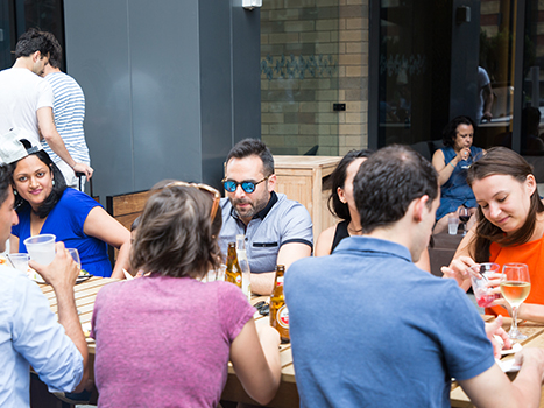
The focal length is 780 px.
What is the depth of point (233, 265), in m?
2.67
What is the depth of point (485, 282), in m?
2.28
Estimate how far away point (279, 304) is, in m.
2.33
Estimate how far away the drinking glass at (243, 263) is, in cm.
249.0
